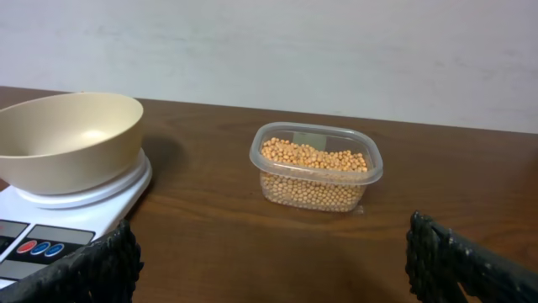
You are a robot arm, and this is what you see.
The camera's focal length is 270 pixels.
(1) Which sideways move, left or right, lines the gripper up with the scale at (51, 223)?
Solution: Left.
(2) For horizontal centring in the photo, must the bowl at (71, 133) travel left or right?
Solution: Right.
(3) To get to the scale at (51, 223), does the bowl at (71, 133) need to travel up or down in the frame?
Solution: Down.
